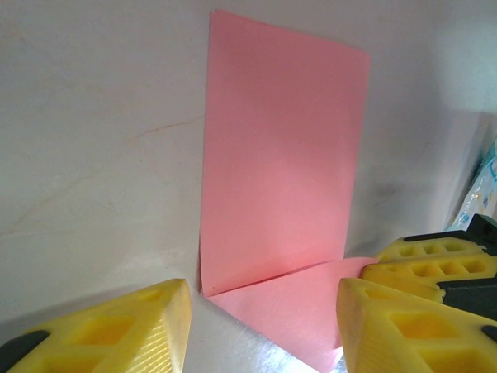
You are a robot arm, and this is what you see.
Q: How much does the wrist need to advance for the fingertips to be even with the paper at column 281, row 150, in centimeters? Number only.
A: 6.0
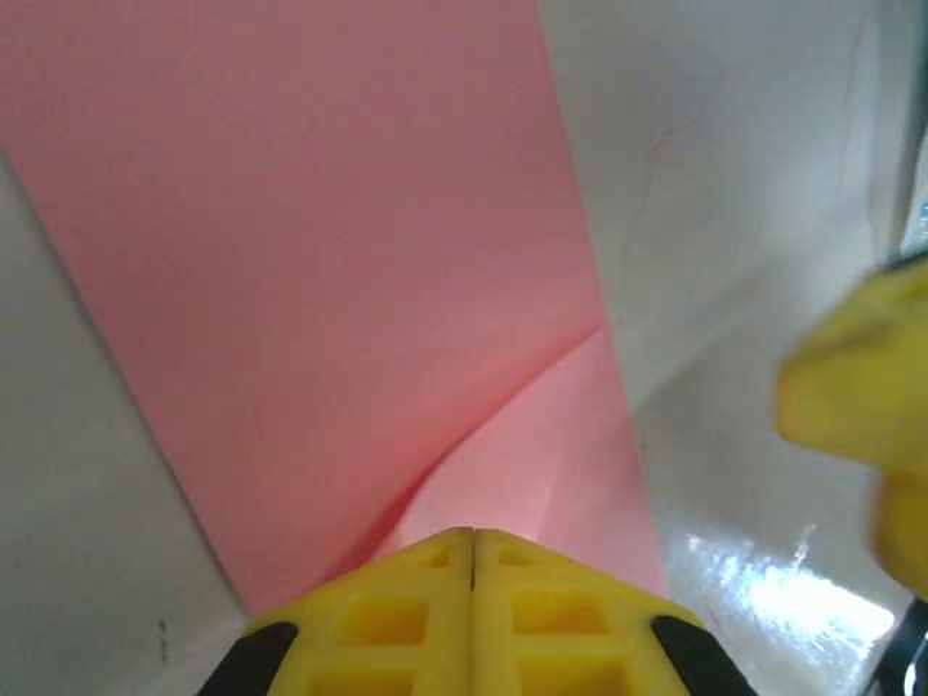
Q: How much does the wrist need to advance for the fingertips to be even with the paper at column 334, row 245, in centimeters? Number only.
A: 2.9
